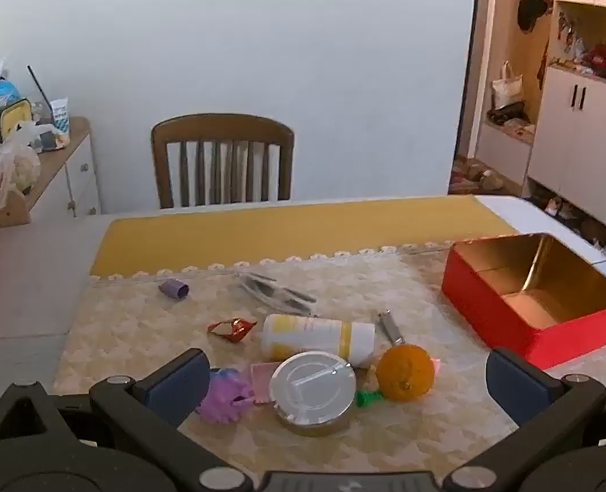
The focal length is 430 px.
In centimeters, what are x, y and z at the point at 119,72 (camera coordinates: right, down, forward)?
(-55.7, -51.0, 112.1)

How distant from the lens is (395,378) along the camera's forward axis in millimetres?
351

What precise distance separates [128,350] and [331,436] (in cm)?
22.9

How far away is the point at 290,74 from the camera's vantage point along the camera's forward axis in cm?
125.8

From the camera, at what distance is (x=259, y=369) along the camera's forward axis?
15.57 inches

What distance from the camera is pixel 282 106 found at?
130.5cm

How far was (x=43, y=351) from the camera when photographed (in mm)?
408

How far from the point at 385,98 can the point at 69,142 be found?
999 millimetres

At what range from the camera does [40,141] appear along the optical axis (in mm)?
943

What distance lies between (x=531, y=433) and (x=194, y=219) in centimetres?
64.9

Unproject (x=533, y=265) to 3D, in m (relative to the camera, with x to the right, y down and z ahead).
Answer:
(0.331, 0.028, 0.555)

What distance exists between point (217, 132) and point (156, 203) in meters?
0.324

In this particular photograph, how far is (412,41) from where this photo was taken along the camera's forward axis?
1.283 metres

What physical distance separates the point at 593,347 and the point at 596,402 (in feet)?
1.428

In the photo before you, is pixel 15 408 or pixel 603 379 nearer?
pixel 15 408

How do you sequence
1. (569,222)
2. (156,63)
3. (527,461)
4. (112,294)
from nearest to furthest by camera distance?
(527,461), (112,294), (156,63), (569,222)

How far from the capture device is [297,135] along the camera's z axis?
1.364 meters

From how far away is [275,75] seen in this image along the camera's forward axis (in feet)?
4.101

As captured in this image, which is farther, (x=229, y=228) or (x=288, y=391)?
(x=229, y=228)

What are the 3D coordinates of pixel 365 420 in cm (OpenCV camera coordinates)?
(5.2, 15.3, 35.1)

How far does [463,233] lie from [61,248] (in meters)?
0.639

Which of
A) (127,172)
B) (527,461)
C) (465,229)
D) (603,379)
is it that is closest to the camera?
(527,461)
